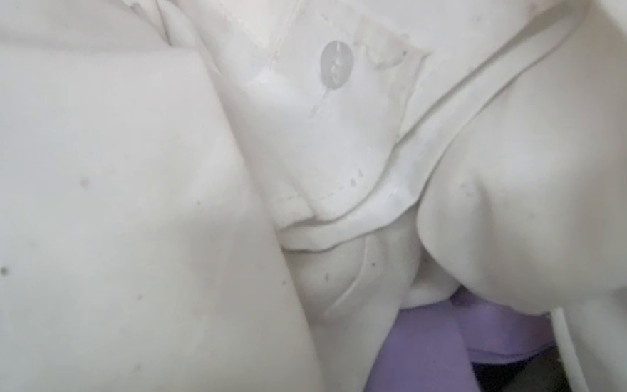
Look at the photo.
1. Seen from the camera, which is farther off, pixel [33, 298] or pixel [545, 57]?
pixel [545, 57]
2. Quick sanity check: pixel [435, 91] more than 3 in out from the camera?
yes
3. Say the depth of pixel [64, 79].
3.4 in
4. the depth at pixel [355, 4]?
4.7 in
5. Are the camera and pixel [469, 277] separated by more than 1.8 in?
yes
6. does pixel [620, 314] exceed 1.7 in in distance from the camera
yes
7. Find the real distance, not the image one, between pixel [33, 298] and pixel [435, 91].
3.3 in
8. Please estimate how far pixel [64, 79] lies from pixel [355, 4].
2.7 in
